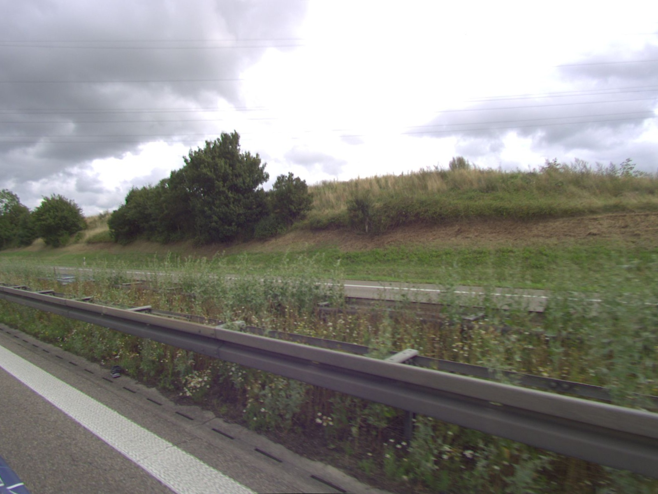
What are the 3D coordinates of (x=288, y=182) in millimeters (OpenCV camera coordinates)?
(-3003, -4671, 30377)

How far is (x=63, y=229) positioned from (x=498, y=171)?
61.0 meters

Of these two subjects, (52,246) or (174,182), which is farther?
(52,246)

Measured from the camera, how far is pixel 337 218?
2753 cm

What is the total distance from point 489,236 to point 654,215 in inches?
242

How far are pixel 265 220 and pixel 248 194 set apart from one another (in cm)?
237

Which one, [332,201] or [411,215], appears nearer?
[411,215]

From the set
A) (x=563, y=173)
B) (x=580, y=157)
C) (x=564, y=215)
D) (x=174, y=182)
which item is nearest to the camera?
(x=564, y=215)

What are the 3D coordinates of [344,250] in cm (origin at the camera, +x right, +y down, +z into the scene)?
(89, 21, 2478)

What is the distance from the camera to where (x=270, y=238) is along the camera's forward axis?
30.7 metres

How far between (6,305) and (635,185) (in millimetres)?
25312

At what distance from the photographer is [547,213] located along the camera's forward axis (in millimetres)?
19787

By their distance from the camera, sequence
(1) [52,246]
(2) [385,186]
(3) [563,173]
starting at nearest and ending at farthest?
(3) [563,173]
(2) [385,186]
(1) [52,246]

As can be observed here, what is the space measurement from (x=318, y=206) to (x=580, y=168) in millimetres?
17613

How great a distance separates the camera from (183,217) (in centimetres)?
3723

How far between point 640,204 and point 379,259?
1142cm

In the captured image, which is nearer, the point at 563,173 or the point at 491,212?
the point at 491,212

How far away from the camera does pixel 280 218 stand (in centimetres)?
3072

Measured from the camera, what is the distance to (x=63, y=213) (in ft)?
194

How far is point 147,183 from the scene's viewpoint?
43209 millimetres

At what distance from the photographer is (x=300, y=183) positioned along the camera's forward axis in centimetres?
3043

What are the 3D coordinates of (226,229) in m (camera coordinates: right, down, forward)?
(-7.90, -1.32, 31.13)

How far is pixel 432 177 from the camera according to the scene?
30373mm
